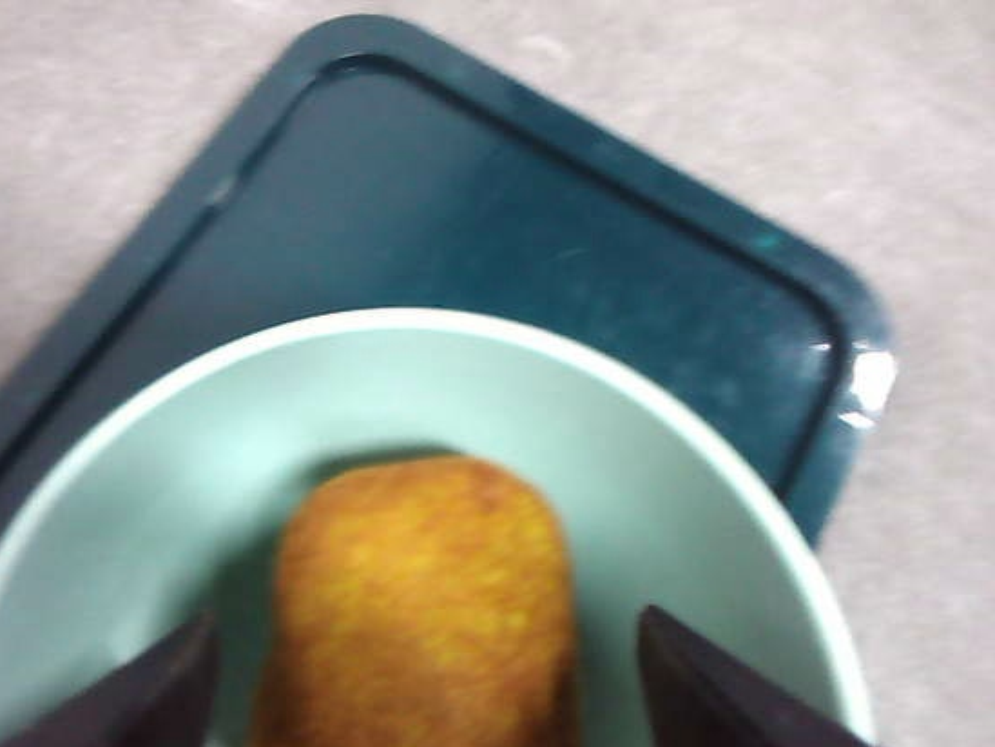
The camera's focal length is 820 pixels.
**Question:** camera to the yellow-brown fruit distance pls
In centimetres, please. Tell me briefly.
**Answer:** It's about 11.9 centimetres away.

**Question:** How far laterally do the gripper fingers have to travel to be aligned with the yellow-brown fruit? In centimetres, please. Tell me briefly.
**Answer:** 0.2 centimetres left, roughly.

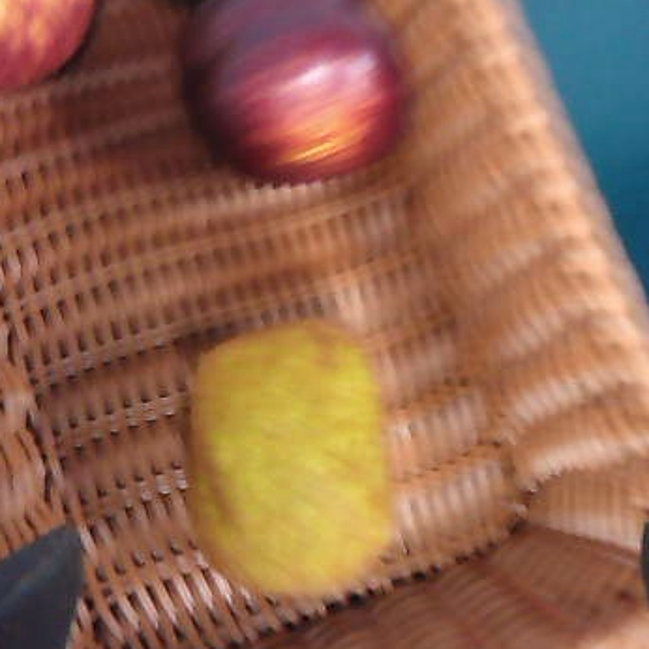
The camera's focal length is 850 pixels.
**Question:** camera to the dark red fruit distance pls
In centimetres, please. Tell me briefly.
**Answer:** It's about 22.6 centimetres away.

**Question:** How far laterally do the gripper fingers have to travel to be aligned with the dark red fruit? In centimetres, please. Tell me briefly.
**Answer:** 2.0 centimetres left, roughly.

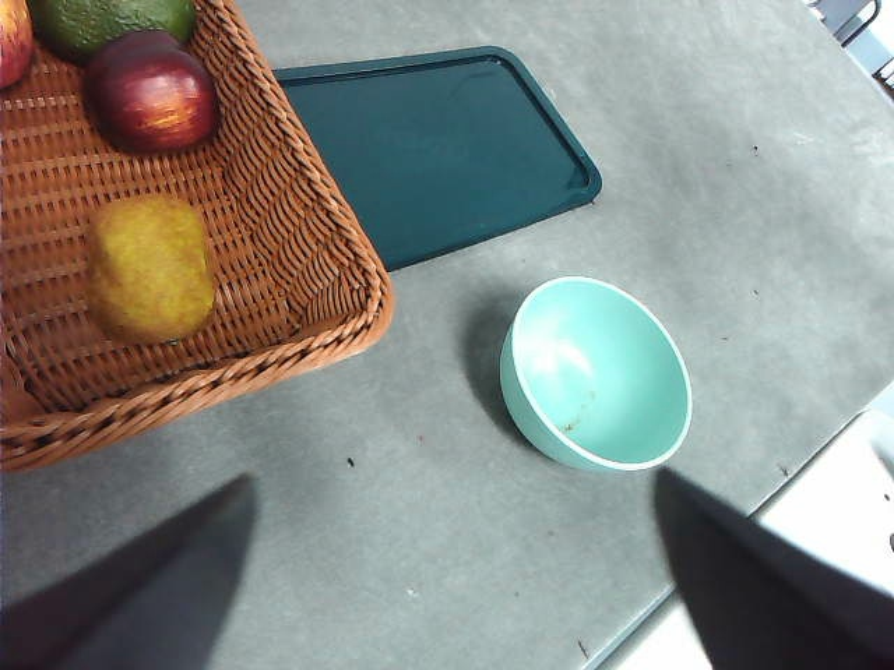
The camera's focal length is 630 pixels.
**Question:** camera to the wicker basket at (301, 236) distance pls
In centimetres, please. Tell me briefly.
**Answer:** It's about 34.1 centimetres away.

**Question:** How far laterally do the gripper fingers have to travel to be aligned with the wicker basket at (301, 236)? In centimetres, please. Tell me briefly.
**Answer:** 8.5 centimetres left, roughly.

